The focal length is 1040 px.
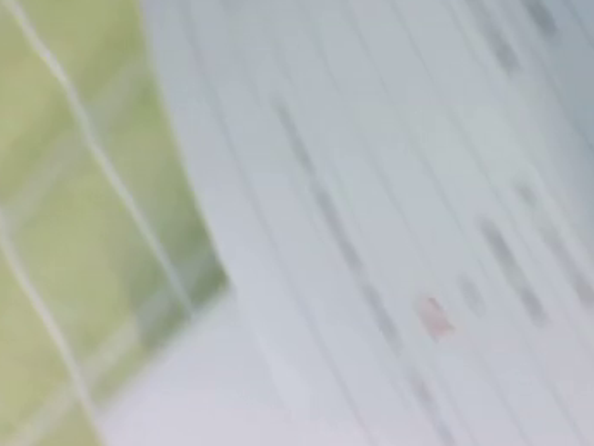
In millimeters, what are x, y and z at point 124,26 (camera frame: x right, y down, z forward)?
(-40, -45, 240)

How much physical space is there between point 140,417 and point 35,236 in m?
0.06

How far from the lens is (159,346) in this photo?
0.751 ft

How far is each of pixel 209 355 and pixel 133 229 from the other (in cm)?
4.6

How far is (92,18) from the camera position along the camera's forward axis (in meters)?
0.25

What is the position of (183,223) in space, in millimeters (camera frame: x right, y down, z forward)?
(-25, 0, 226)

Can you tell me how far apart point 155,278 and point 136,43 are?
0.176 feet

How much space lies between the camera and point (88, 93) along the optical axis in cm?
24.7

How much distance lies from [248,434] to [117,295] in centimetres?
5.8

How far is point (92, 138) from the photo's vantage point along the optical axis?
24.7cm

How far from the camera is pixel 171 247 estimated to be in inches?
9.01

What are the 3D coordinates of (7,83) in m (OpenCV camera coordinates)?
(-0.074, -0.036, 0.268)

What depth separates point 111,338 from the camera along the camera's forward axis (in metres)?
0.24

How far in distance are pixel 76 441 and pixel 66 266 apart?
0.135ft

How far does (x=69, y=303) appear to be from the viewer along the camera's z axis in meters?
0.25

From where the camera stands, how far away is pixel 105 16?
9.63 inches

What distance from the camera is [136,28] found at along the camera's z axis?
23.8cm
